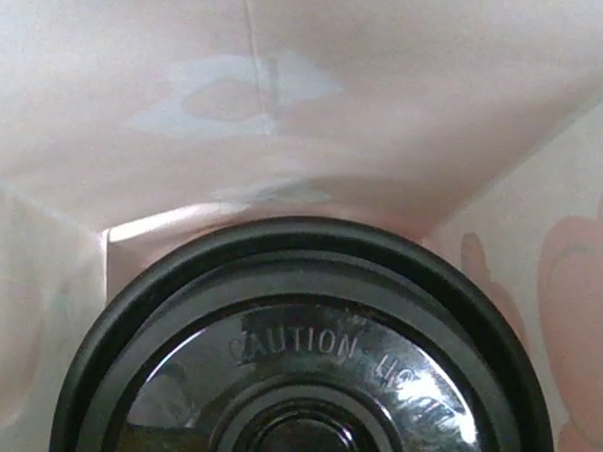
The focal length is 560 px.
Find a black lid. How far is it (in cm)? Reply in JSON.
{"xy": [300, 415], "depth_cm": 8.2}
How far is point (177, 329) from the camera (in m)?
0.08
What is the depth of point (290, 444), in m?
0.08
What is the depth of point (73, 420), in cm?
9.2
